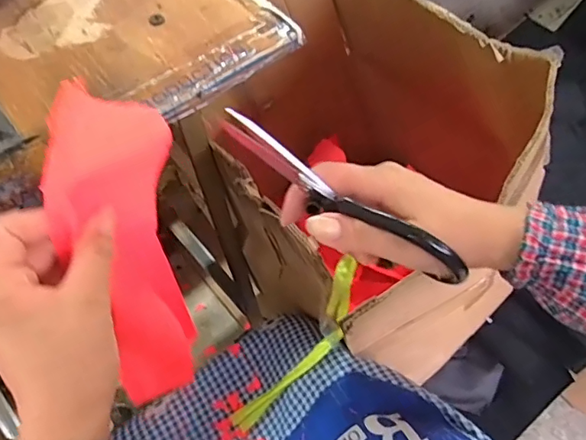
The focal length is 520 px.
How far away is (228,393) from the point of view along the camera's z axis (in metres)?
0.637

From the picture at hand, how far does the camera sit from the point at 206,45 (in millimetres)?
470

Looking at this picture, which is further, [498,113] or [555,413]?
[555,413]

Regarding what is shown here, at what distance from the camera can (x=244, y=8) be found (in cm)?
49.6

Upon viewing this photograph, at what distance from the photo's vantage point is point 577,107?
3.625 ft

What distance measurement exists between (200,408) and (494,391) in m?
0.645

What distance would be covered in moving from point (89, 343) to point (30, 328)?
2.9 centimetres

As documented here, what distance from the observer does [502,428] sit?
1000 mm

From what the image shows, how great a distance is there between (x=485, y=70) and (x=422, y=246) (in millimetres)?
382

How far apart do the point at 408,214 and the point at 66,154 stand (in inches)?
7.73

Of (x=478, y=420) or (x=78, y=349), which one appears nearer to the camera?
(x=78, y=349)

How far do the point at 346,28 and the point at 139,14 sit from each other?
1.473 feet

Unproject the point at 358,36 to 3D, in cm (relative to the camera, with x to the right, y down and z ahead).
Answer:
(10.9, -30.1, 85.7)

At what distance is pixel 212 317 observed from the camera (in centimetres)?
114.7

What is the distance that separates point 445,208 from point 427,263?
3.7 cm

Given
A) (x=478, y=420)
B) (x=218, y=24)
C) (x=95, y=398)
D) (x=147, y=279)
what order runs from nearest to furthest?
(x=95, y=398) < (x=147, y=279) < (x=218, y=24) < (x=478, y=420)

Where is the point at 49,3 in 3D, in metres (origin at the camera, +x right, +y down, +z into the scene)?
(-0.224, -0.199, 0.501)

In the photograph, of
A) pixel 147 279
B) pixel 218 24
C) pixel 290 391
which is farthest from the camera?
pixel 290 391

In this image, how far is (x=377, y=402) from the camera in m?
0.542

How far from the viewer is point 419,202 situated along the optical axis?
0.310 metres

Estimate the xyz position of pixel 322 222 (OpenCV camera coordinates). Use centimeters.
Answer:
(1.8, 0.2, 30.1)

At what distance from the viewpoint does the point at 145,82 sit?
44.6cm

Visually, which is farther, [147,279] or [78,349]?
[147,279]
